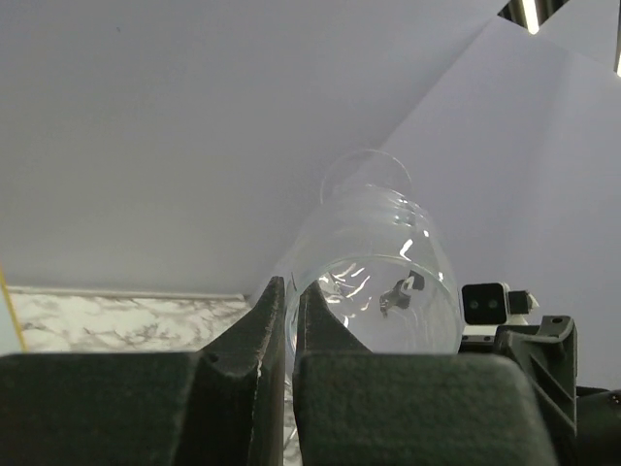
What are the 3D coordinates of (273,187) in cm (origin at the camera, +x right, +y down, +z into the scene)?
(-9.1, -11.2, 85.7)

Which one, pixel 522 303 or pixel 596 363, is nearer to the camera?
pixel 522 303

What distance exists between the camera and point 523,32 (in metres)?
0.78

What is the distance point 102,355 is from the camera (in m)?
0.03

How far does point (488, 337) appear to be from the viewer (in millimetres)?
346

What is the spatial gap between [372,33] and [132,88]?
0.43 m

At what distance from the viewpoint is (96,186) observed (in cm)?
62.2

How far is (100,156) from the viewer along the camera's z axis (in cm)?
58.9

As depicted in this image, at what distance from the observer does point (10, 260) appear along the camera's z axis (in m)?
0.64

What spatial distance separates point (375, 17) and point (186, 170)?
0.44 m

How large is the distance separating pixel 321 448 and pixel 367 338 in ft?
0.41

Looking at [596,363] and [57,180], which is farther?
[596,363]

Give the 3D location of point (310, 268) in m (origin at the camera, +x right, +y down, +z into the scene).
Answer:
(-0.001, 0.010, 0.129)

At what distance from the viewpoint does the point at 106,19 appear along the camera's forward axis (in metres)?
0.46

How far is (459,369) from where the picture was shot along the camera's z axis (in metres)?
0.03

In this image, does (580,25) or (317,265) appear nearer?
(317,265)

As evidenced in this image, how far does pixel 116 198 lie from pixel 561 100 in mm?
840

